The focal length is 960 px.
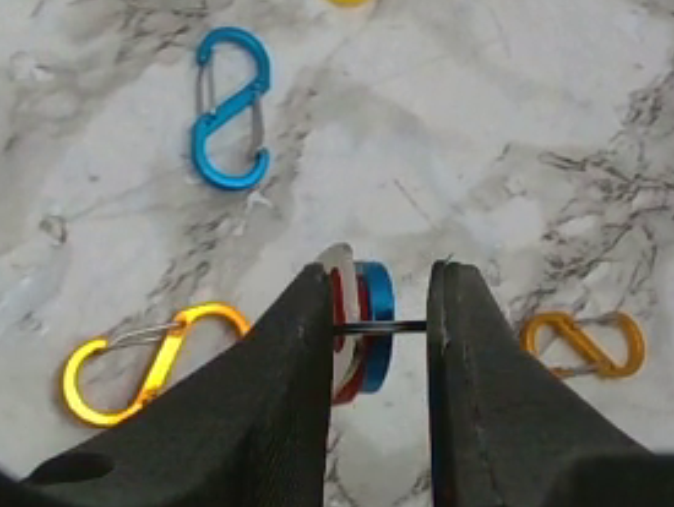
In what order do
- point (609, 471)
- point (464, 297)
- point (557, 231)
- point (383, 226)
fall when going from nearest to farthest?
point (609, 471) < point (464, 297) < point (383, 226) < point (557, 231)

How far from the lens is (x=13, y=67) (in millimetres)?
263

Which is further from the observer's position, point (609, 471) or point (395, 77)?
point (395, 77)

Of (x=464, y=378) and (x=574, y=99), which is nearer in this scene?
(x=464, y=378)

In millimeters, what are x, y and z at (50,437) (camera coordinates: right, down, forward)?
(-68, 44, 243)

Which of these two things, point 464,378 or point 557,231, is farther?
point 557,231

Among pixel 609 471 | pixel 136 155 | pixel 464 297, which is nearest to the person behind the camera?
pixel 609 471

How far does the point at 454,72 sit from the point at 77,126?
5.19 inches

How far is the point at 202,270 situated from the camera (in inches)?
10.66

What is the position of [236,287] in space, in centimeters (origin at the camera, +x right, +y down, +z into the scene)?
(-2.7, 0.9, 27.4)

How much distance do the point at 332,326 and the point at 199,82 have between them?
176 millimetres

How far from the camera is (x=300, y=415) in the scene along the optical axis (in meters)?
0.094

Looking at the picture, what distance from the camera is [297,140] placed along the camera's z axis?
29.5 cm

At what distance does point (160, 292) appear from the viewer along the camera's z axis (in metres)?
0.264

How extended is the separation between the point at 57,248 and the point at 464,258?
0.126 m

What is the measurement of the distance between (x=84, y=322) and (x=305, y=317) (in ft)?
0.489

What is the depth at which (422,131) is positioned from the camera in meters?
0.317

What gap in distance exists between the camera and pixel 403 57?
1.058ft

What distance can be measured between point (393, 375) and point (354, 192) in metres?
0.057

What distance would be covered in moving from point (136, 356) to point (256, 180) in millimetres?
60

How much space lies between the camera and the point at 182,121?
28.0 centimetres

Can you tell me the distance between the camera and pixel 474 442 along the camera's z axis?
0.081 metres

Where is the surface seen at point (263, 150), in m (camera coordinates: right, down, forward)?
(-0.021, -0.030, 0.282)
